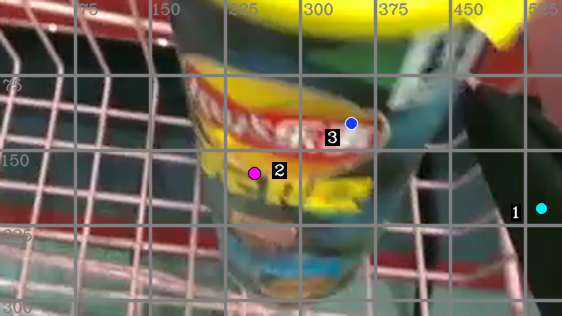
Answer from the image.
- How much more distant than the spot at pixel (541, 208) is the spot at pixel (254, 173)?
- 0.040 m
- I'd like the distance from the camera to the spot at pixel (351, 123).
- 0.122 m
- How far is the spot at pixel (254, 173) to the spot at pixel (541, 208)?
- 0.063 m
